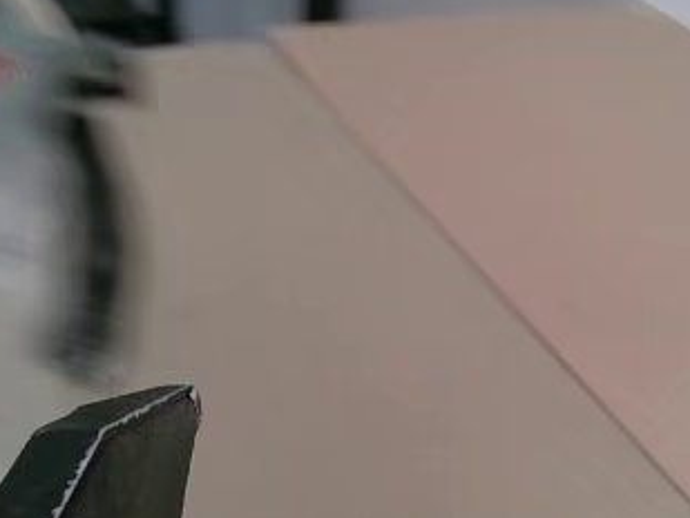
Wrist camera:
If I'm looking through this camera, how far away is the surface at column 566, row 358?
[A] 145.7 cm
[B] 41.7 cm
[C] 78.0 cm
B
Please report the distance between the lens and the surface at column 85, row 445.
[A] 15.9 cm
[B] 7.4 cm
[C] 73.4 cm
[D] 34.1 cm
B
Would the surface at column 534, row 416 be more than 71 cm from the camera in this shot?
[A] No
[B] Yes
A
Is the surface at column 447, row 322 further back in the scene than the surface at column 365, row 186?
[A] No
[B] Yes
A
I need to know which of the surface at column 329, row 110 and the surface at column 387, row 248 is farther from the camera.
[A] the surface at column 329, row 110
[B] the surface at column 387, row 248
A
